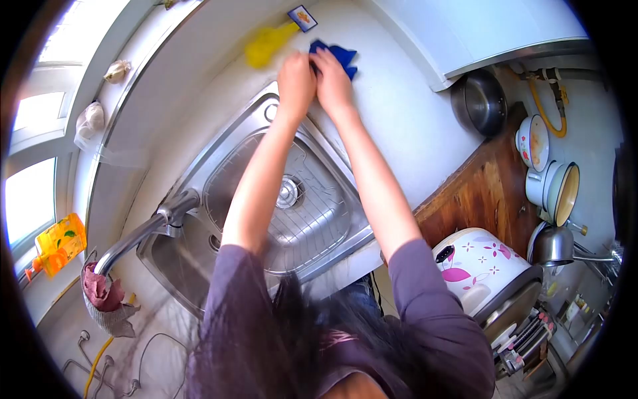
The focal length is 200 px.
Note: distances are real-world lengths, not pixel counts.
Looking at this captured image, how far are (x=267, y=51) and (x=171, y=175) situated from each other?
1.195 feet

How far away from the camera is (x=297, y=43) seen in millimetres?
327

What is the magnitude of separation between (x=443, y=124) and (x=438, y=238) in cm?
25.1

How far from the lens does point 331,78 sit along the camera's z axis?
0.30 metres

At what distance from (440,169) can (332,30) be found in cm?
38.3

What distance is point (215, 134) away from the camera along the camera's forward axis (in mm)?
389

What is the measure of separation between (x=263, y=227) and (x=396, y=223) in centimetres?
17.4

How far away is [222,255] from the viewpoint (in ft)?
0.71

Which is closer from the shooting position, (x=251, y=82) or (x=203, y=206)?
(x=251, y=82)

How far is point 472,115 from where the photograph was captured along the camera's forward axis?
1.121 ft

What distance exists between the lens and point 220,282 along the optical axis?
0.650 feet

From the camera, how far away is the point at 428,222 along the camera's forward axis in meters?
0.37

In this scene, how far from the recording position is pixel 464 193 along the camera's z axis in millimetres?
357

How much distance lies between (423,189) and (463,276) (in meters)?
0.22

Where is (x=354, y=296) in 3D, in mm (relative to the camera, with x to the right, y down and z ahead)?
(104, 282, 515)

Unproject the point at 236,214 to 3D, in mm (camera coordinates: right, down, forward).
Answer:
(-101, 23, 242)

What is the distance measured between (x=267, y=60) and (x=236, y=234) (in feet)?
1.09

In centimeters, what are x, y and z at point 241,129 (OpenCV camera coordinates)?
(-15.7, -13.6, 38.9)

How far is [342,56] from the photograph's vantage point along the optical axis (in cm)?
33.6
